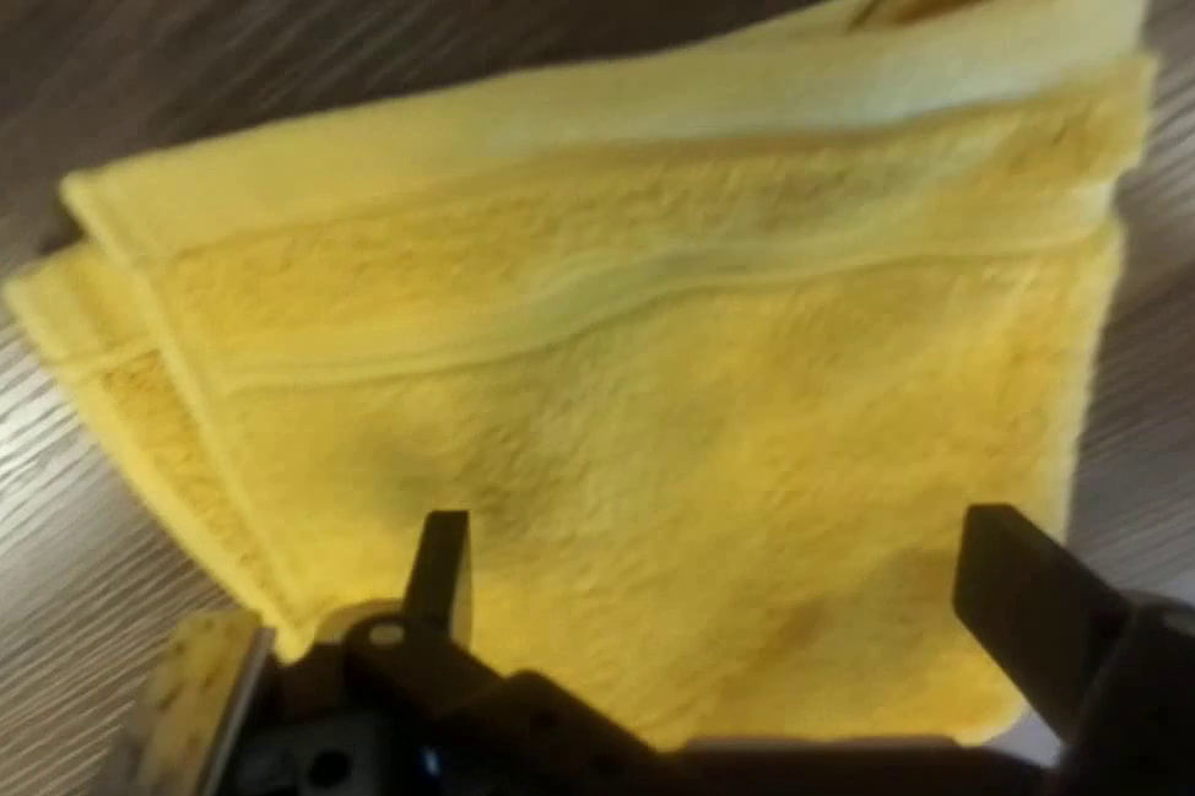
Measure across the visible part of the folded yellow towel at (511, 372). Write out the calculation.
Real size ~ 17.9 cm
Opposite edges: (52, 372), (1093, 372)
Size in the image = 1093 - 52 = 1041 px
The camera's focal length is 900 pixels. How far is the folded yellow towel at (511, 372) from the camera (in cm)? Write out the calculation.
Depth = focal length * real size / size in the image = 900 * 17.9 / 1041 = 15.5 cm
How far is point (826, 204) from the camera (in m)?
0.141
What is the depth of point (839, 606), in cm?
18.3
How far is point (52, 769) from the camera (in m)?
0.245
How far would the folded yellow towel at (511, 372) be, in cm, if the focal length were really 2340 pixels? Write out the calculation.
Depth = focal length * real size / size in the image = 2340 * 17.9 / 1041 = 40.2 cm
